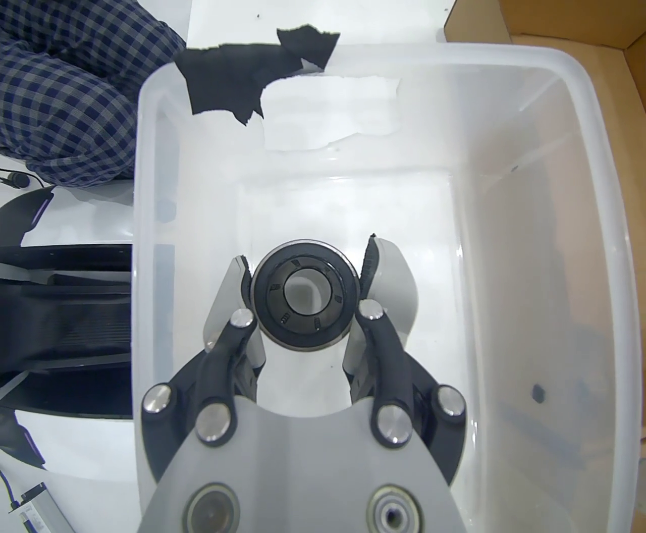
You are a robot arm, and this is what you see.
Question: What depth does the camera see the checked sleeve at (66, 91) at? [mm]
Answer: roughly 264mm

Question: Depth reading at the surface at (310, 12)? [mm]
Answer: roughly 210mm

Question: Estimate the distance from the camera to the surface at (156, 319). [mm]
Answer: roughly 93mm

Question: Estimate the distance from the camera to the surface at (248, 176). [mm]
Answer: roughly 186mm

